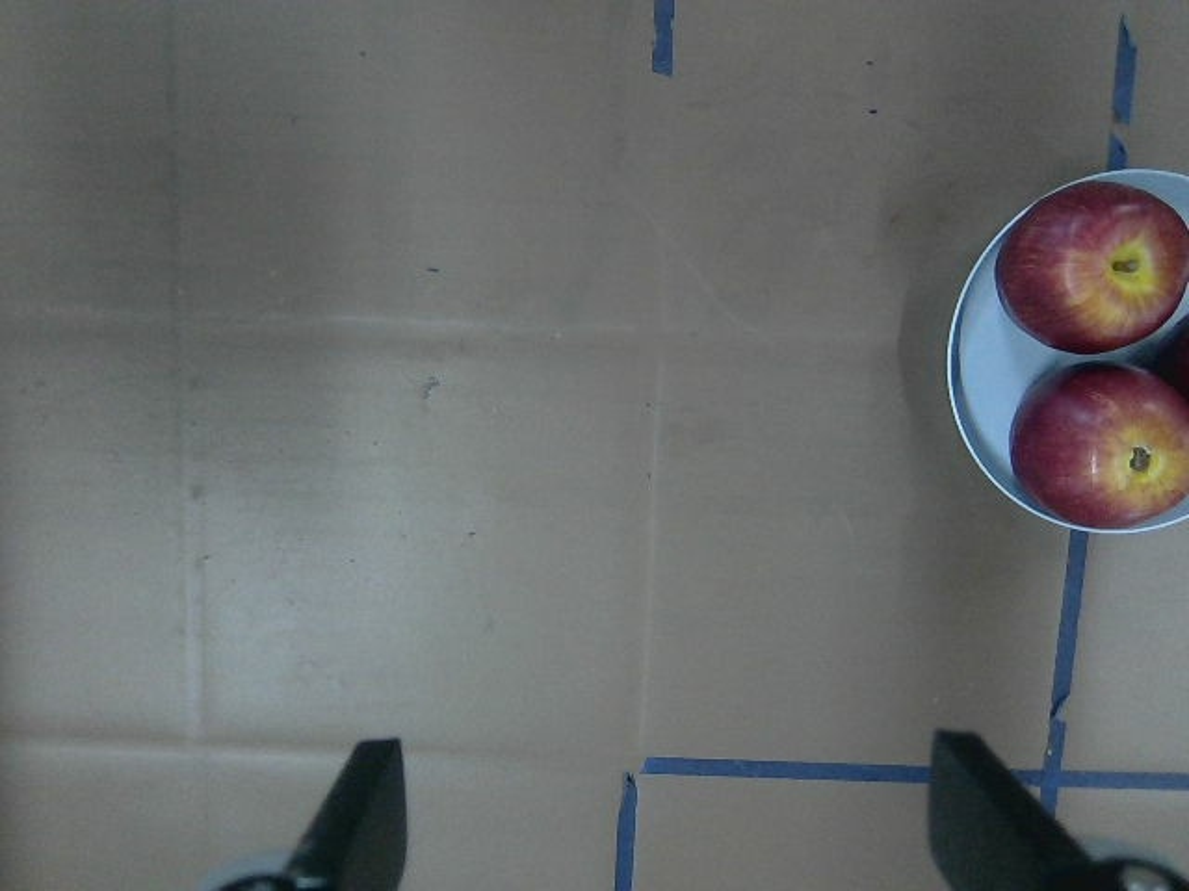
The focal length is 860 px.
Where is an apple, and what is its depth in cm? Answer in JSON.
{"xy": [1091, 268], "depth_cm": 37.9}
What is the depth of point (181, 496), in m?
0.464
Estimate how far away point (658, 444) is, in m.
0.460
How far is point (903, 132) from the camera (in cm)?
44.0
